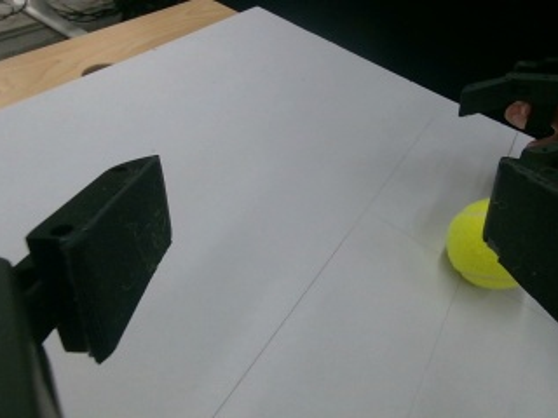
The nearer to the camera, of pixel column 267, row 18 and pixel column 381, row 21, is pixel column 267, row 18.
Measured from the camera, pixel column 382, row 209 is 12.8 inches away.
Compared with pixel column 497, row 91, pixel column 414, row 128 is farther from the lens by 5.4 inches.
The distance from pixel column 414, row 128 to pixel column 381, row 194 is 5.0 inches.
